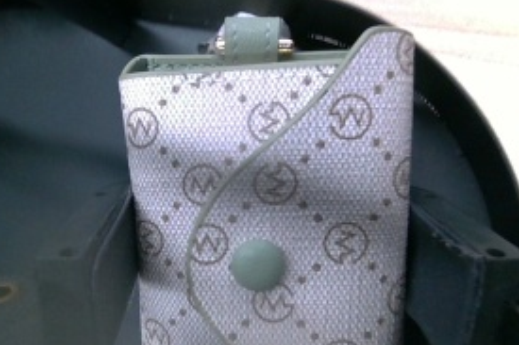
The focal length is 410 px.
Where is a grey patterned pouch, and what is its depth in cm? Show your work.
Location: (268, 242)
Opposite edges: (136, 214), (406, 214)
Size in the image = 406 − 136 = 270 px
Real size ≈ 5.4 cm
Distance from the camera = focal length × real size ÷ size in the image = 410 × 5.4 ÷ 270 = 8.2 cm
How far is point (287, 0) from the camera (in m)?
0.107
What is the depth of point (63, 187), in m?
0.167
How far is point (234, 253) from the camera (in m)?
0.081
